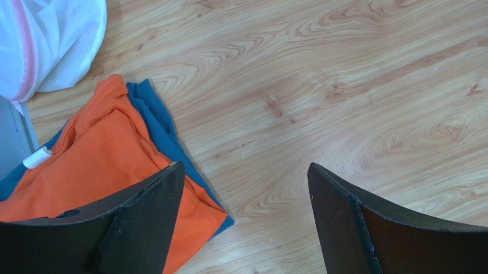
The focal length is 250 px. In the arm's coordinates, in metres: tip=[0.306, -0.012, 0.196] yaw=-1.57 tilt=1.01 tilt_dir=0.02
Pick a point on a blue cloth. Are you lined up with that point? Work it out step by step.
Blue cloth: at (146, 102)
Where the gripper would land if lowered vertically: (250, 172)
Gap right in the picture: about -0.137 m
Gap up in the picture: about 0.089 m
Picture right, in the arm's axes = (cos(yaw), sin(yaw)) = (cos(-1.57), sin(-1.57)) = (0.001, -1.000)
Picture up, in the arm's axes = (-sin(yaw), cos(yaw)) = (1.000, 0.001)
Move = gap right * picture right + gap up * picture up = -0.137 * (0.001, -1.000) + 0.089 * (1.000, 0.001) = (0.089, 0.137) m
New position = tip + move = (0.306, -0.012) + (0.089, 0.137) = (0.395, 0.125) m
Length of the move = sqrt(0.089^2 + 0.137^2) = 0.163 m
Lined up (within 0.02 m)? 0.163 >= 0.02, so no
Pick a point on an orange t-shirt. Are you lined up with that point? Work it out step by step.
Orange t-shirt: at (107, 156)
Where the gripper would land if lowered vertically: (250, 172)
Gap right in the picture: about -0.161 m
Gap up in the picture: about 0.015 m
Picture right, in the arm's axes = (cos(yaw), sin(yaw)) = (cos(-1.57), sin(-1.57)) = (0.001, -1.000)
Picture up, in the arm's axes = (-sin(yaw), cos(yaw)) = (1.000, 0.001)
Move = gap right * picture right + gap up * picture up = -0.161 * (0.001, -1.000) + 0.015 * (1.000, 0.001) = (0.015, 0.161) m
New position = tip + move = (0.306, -0.012) + (0.015, 0.161) = (0.321, 0.149) m
Length of the move = sqrt(0.015^2 + 0.161^2) = 0.162 m
Lined up (within 0.02 m)? 0.162 >= 0.02, so no
